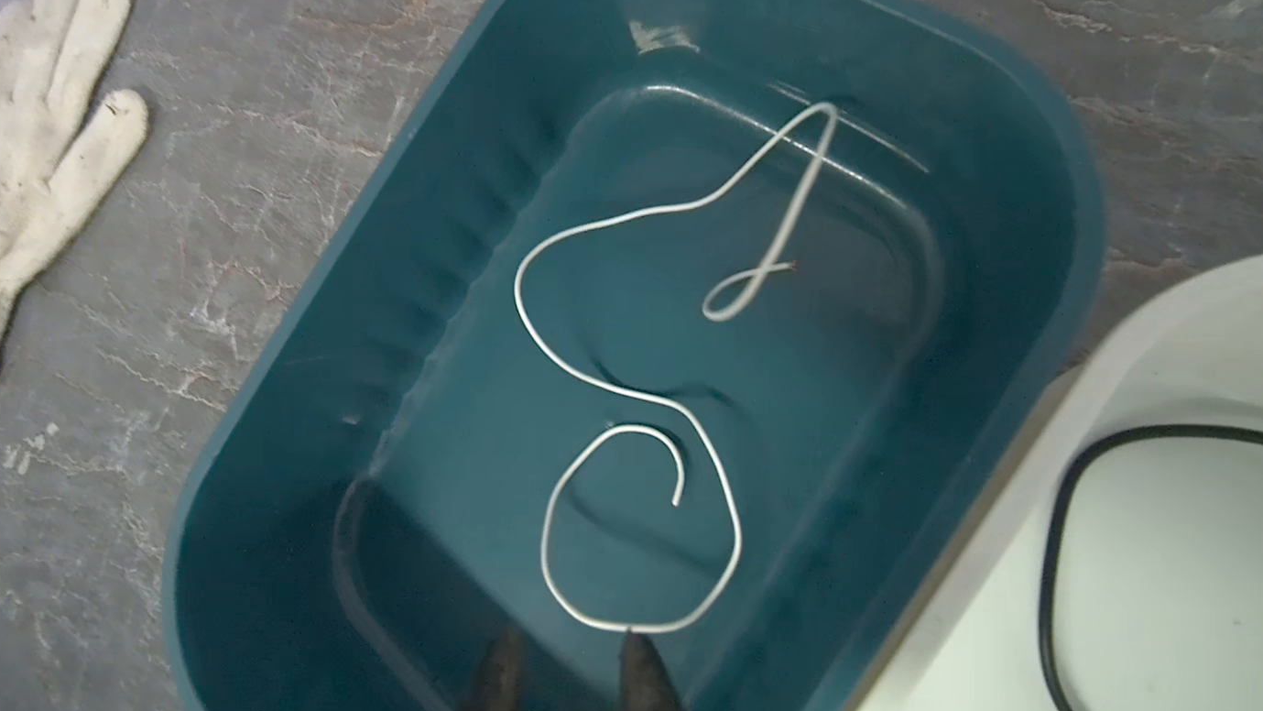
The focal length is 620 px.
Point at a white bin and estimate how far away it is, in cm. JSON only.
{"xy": [1245, 572], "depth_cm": 15.5}
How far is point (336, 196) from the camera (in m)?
0.266
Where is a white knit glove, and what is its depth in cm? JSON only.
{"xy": [23, 182], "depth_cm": 31.7}
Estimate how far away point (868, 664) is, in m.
0.123
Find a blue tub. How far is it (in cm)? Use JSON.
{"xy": [353, 552], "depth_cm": 22.5}
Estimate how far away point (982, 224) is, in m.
0.162
